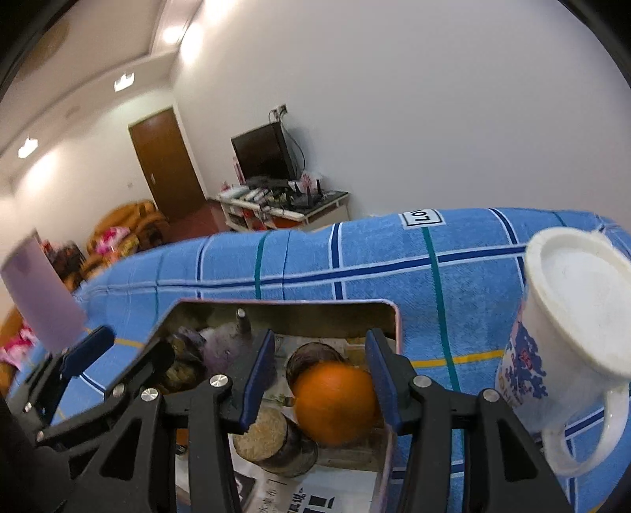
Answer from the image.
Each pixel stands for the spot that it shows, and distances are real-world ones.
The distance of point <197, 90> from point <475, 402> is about 3.6 meters.
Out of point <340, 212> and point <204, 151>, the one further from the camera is point <204, 151>.
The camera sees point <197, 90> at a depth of 2.2 meters.
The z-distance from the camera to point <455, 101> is 0.7 meters.
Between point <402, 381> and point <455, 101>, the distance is 1.1 meters.
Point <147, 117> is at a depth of 2.8 meters.
